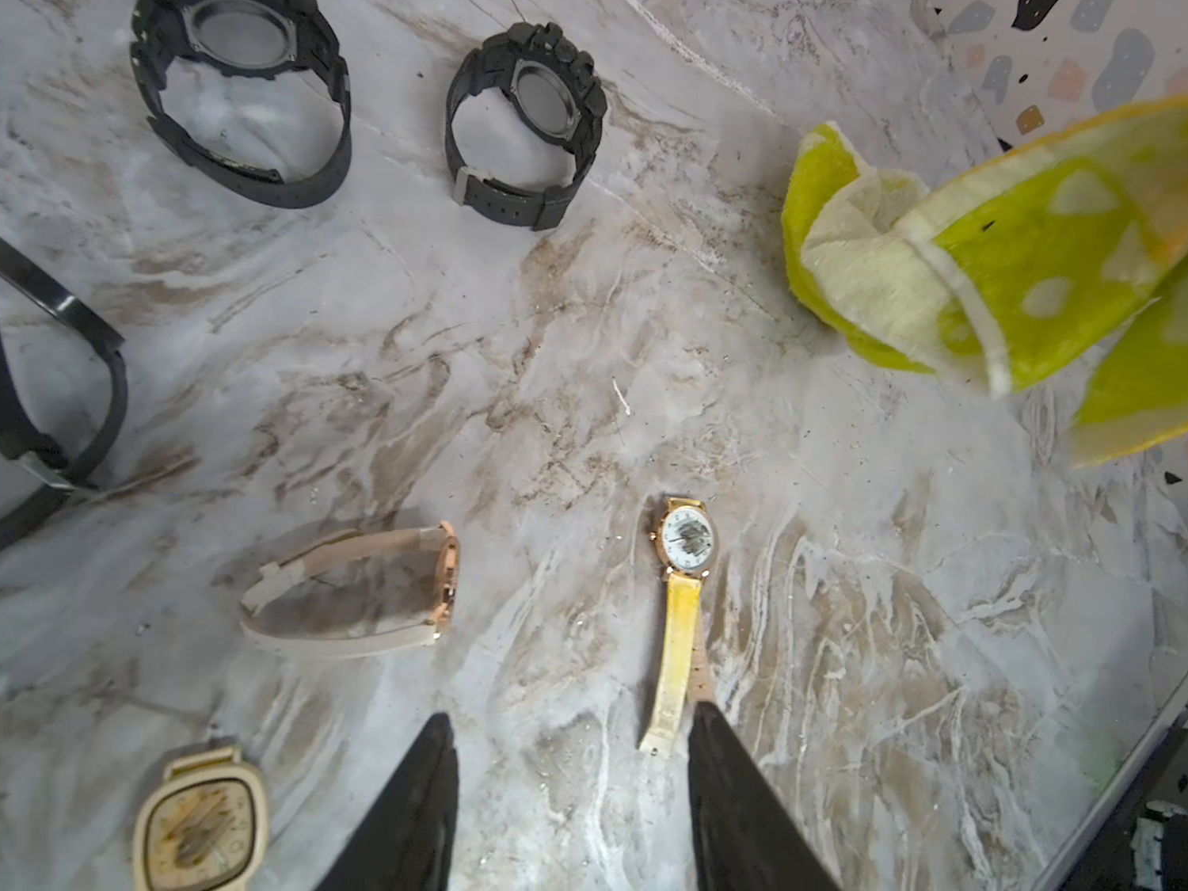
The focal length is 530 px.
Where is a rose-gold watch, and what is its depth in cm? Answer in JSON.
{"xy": [356, 592], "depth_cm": 19.8}
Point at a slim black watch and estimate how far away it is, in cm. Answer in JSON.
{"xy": [33, 359], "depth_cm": 17.7}
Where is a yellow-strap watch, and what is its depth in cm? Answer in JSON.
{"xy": [686, 544], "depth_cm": 24.5}
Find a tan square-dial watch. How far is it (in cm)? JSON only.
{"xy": [198, 824], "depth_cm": 16.1}
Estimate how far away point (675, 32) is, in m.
0.347
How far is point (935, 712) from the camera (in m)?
0.289
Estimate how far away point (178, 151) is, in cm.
19.4
